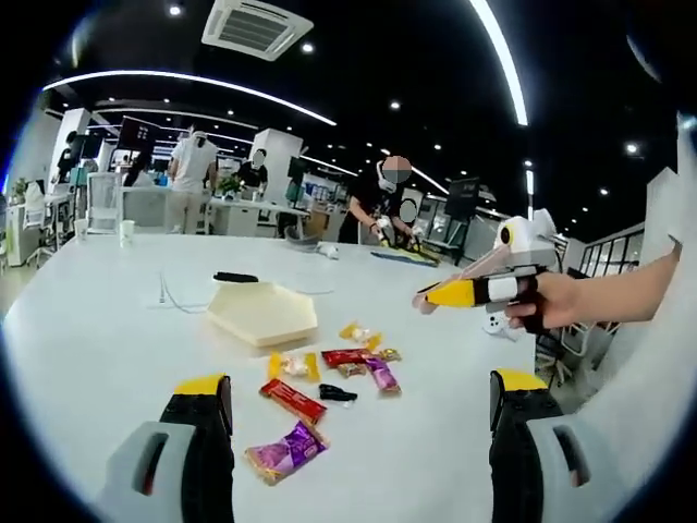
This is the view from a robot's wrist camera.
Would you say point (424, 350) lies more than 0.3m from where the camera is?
yes
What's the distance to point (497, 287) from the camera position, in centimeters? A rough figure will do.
About 21cm from the camera.
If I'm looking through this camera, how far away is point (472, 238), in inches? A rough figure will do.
I'd say 212in.
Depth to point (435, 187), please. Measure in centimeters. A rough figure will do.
Somewhere near 549cm.
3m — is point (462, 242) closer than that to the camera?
yes
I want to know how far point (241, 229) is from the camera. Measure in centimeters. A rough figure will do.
Maybe 261cm.
